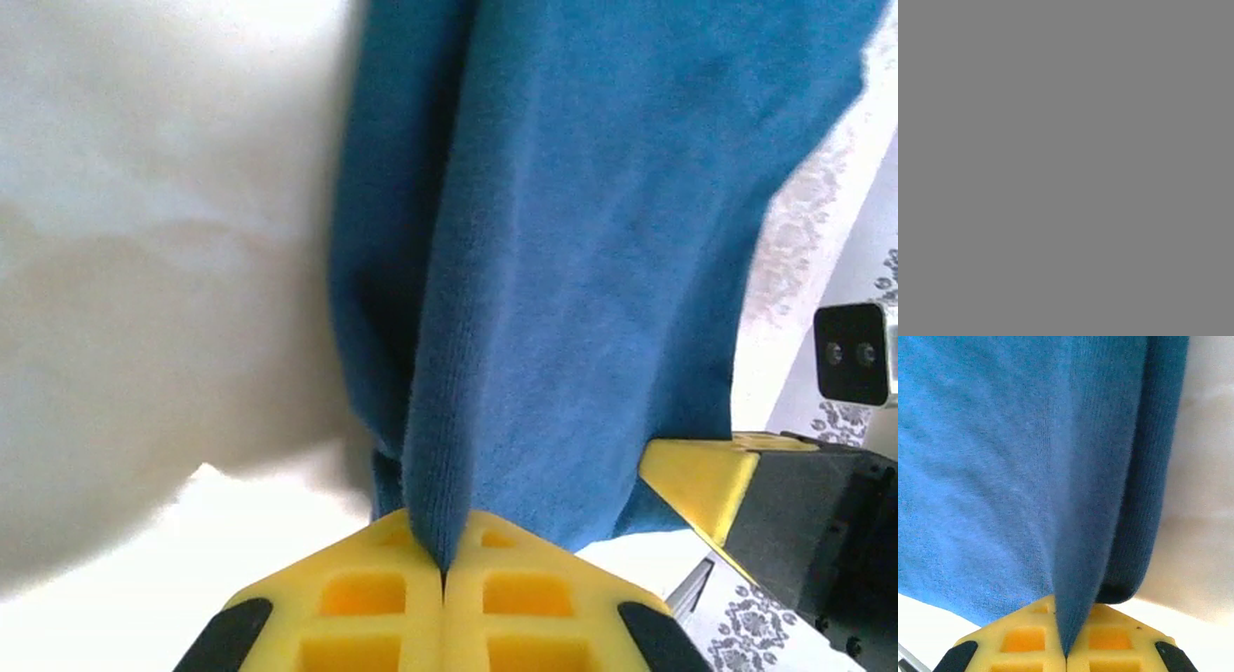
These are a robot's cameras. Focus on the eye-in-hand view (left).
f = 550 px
Operator: In terms of depth, which comes first from the camera: the point at (739, 646) or the t-shirt seen at (563, 280)?
Robot: The t-shirt seen at (563, 280).
Operator: How far off is the point at (818, 626) from whoever took this picture in cm?
Robot: About 19.6 cm.
Operator: how far the t-shirt seen at (563, 280) from the point at (739, 646)
Answer in cm.
Robot: About 79.2 cm.
Operator: Length of the straight line joining the point at (818, 626) and the point at (53, 223) in cm?
Robot: About 25.3 cm.
Operator: Between the point at (53, 223) and the point at (630, 96), which is at greater depth?
Robot: The point at (630, 96).
